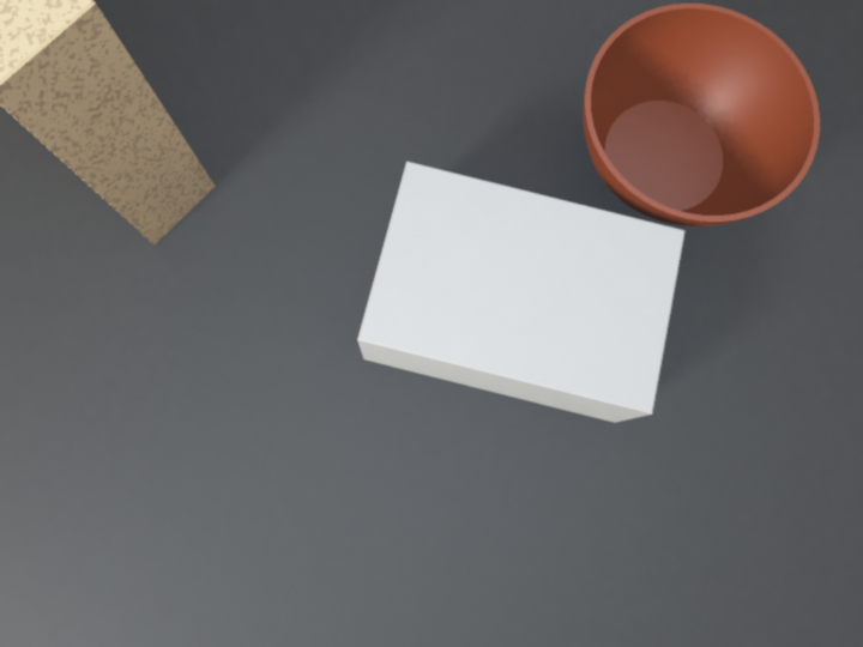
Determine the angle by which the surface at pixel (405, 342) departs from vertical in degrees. Approximately 90 degrees.
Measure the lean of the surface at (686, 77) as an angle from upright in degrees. Approximately 30 degrees.
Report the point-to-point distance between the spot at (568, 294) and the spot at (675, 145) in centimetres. Approximately 13.0 centimetres.
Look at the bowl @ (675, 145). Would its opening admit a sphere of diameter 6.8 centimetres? Yes.
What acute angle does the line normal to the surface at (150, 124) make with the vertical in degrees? Approximately 90 degrees.
